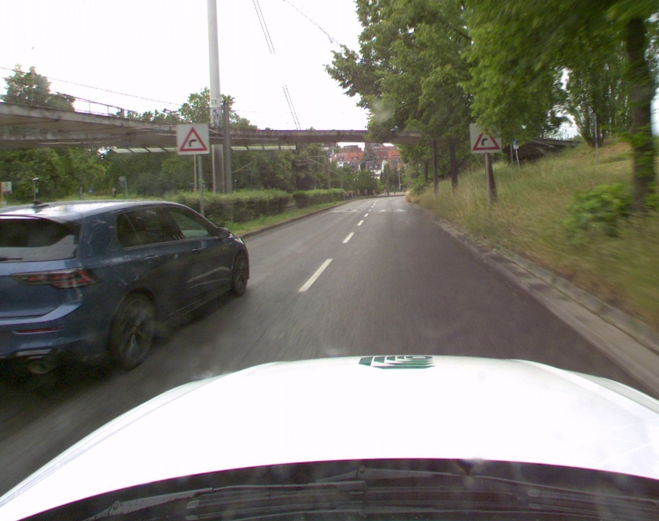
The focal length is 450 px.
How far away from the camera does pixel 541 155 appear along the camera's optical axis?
32333 millimetres

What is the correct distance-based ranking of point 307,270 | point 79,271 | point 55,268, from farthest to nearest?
point 307,270, point 79,271, point 55,268

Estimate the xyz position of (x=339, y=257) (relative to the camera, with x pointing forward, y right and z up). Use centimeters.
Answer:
(978, 28, 7)

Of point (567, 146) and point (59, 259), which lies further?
point (567, 146)

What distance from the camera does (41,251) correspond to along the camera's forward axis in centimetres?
350

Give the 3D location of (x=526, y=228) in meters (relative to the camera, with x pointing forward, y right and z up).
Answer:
(7.45, 3.45, 0.52)

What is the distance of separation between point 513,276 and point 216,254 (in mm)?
4440

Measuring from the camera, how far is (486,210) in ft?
42.8

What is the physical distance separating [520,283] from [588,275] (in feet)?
3.97

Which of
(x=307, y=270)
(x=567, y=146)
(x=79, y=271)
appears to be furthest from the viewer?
(x=567, y=146)

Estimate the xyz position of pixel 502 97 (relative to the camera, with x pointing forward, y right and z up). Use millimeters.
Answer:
(10727, 4519, 4121)

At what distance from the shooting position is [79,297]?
362 centimetres

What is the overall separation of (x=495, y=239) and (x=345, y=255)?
3.32 meters

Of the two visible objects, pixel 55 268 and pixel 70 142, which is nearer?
pixel 55 268

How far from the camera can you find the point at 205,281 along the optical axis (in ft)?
18.9

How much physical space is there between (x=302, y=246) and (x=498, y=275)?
578cm

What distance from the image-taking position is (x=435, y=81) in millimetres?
11718

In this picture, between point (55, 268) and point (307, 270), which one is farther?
point (307, 270)

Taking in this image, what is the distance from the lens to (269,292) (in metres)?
7.04

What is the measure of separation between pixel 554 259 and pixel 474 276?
1.36m

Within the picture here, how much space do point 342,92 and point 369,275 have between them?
50.6 ft

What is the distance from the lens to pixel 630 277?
12.8 feet

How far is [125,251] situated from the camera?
4288 mm
